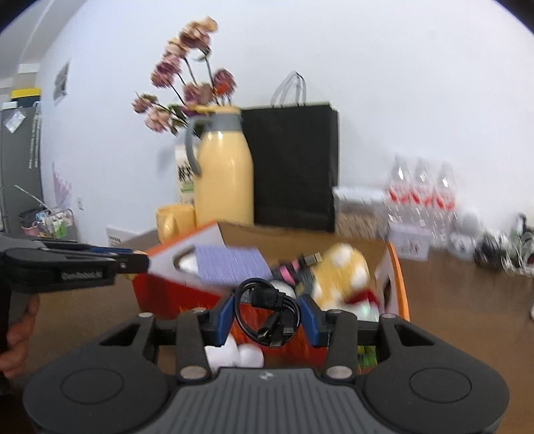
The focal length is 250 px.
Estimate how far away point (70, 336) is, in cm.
23.3
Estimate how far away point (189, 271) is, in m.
0.32
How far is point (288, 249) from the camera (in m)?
0.44
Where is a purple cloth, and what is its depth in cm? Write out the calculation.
Pixel: (221, 264)
Edge pixels: (197, 264), (268, 267)
Span in the image = sqrt((268 - 197)^2 + (267 - 264)^2) = 71 px
Real span ≈ 9.6 cm
Depth = focal length * real span / span in the image = 250 * 9.6 / 71 = 33.8 cm
